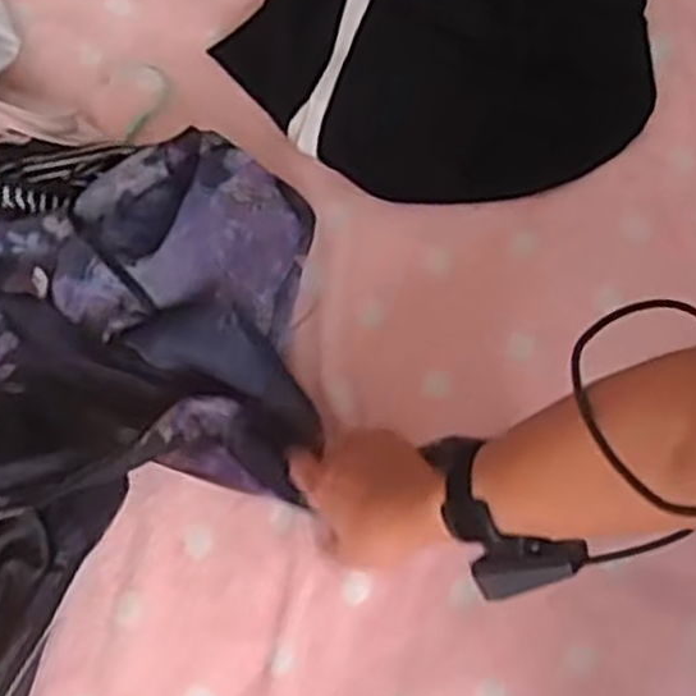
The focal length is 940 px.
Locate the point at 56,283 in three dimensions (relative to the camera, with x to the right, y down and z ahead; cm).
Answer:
(-22.0, -5.0, 74.5)

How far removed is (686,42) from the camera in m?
0.789

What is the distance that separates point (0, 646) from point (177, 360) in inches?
9.00

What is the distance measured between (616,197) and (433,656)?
39.2 centimetres

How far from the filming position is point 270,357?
2.331ft

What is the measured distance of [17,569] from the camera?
2.325 feet

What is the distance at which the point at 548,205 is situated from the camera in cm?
75.9

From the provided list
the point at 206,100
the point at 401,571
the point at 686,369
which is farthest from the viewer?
the point at 206,100

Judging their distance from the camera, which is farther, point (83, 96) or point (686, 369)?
point (83, 96)

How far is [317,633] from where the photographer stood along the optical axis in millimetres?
695

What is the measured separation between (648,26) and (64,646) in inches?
26.85

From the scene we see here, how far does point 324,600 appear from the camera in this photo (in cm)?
70.0

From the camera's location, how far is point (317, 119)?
0.777m

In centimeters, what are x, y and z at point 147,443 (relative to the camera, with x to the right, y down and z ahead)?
(-14.4, 6.9, 70.7)

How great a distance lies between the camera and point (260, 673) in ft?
2.263

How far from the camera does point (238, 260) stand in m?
0.733

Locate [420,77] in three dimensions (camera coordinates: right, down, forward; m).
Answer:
(0.061, -0.227, 0.774)

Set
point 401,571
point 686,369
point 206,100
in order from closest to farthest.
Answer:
point 686,369 < point 401,571 < point 206,100

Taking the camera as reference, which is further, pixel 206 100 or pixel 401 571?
pixel 206 100

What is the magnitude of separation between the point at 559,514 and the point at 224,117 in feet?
1.517

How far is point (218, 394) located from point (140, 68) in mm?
306

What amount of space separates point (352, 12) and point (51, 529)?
1.575 feet
